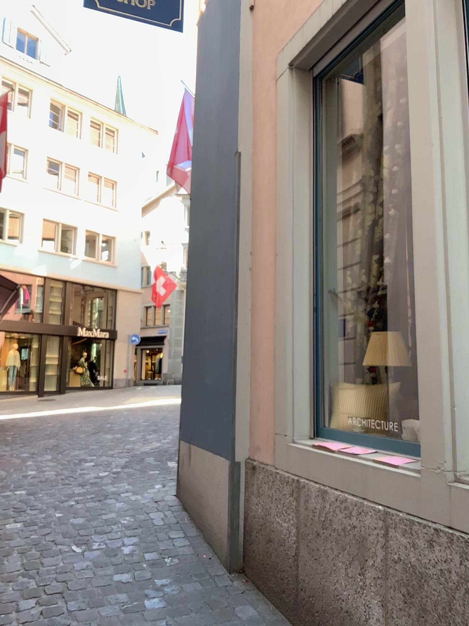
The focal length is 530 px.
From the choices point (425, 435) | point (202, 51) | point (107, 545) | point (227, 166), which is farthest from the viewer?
point (202, 51)

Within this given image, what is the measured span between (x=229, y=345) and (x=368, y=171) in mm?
1295

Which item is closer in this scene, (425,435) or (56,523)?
(425,435)

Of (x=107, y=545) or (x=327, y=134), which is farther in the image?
(x=107, y=545)

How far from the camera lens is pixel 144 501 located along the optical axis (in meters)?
3.91

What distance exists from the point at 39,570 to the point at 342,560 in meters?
1.71

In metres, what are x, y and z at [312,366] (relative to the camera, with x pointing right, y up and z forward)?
(0.39, -0.28, 2.70)

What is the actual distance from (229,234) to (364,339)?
1.10 m

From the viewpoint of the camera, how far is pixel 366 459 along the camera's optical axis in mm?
2102

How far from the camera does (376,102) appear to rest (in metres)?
2.98

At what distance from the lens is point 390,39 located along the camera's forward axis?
2650mm

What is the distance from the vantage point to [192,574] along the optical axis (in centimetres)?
288

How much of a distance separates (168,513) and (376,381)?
1886 mm

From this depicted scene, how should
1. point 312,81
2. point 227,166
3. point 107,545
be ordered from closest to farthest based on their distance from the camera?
point 312,81 < point 107,545 < point 227,166

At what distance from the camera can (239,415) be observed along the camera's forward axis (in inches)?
120

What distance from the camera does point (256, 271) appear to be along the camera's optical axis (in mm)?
3047

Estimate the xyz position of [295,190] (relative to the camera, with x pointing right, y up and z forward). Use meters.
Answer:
(0.33, 0.65, 2.86)

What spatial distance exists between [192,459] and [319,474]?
144cm

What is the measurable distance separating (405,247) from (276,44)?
145cm

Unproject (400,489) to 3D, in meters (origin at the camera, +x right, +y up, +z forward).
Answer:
(0.58, -0.63, 1.87)

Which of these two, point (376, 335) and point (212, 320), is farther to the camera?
point (212, 320)

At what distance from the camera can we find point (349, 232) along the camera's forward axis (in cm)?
298

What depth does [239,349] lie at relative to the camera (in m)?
3.09
